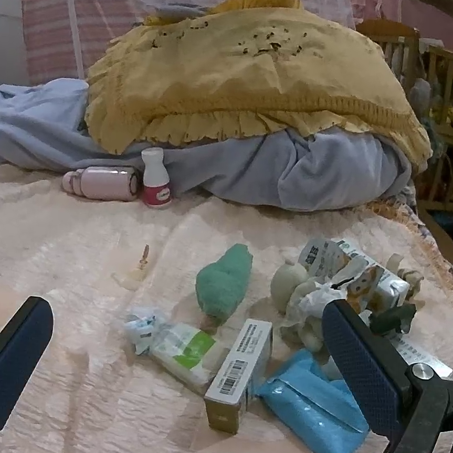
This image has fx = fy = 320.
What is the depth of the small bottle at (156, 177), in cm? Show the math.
Actual size ≈ 10.8 cm
Edge pixels: (156, 148), (156, 206)
Size in pixels = 206 - 148 = 58 px
Depth = focal length × actual size / size in pixels = 320 × 10.8 / 58 = 59.6 cm
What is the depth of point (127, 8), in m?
1.323
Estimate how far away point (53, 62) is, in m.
1.469
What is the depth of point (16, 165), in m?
0.737
